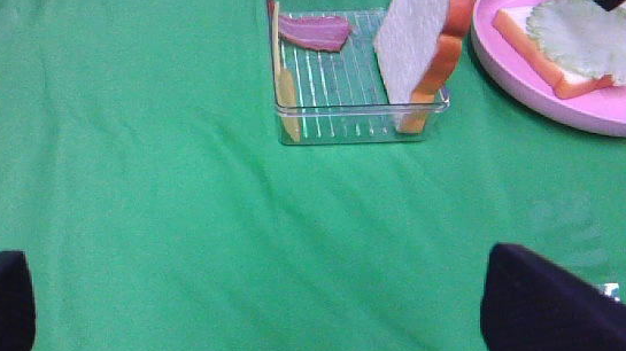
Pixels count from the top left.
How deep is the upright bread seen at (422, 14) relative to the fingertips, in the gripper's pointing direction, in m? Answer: 0.33 meters
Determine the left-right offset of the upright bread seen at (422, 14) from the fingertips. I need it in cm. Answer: right by 13 centimeters
